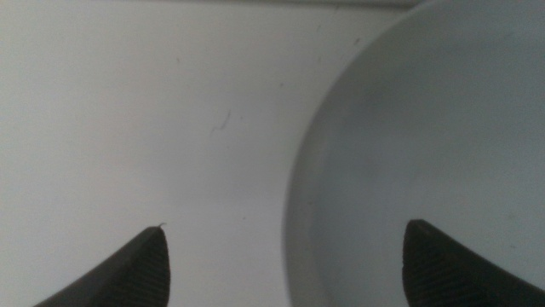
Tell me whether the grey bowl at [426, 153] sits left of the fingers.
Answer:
no
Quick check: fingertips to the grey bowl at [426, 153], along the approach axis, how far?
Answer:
4.9 centimeters
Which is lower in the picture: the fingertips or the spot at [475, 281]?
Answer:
the spot at [475, 281]
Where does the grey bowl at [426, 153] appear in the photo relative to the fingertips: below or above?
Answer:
above
